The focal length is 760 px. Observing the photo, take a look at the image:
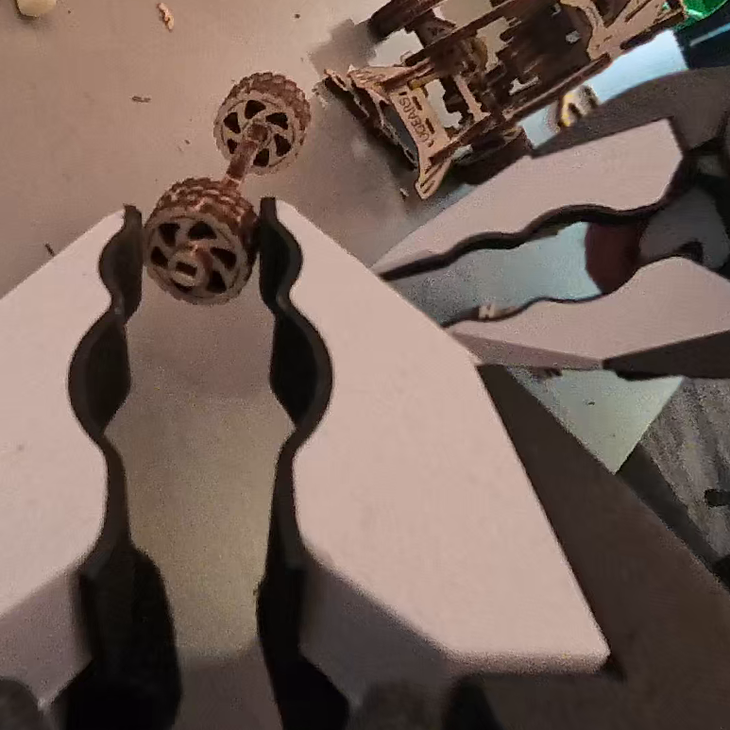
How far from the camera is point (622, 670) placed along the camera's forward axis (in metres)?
0.070

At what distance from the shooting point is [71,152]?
0.605 ft

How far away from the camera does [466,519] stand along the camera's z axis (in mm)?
80

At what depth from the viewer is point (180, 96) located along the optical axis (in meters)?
0.223

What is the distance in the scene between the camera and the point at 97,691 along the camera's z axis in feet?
0.529

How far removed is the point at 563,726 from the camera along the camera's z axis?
0.065 metres

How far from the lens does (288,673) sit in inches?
8.19
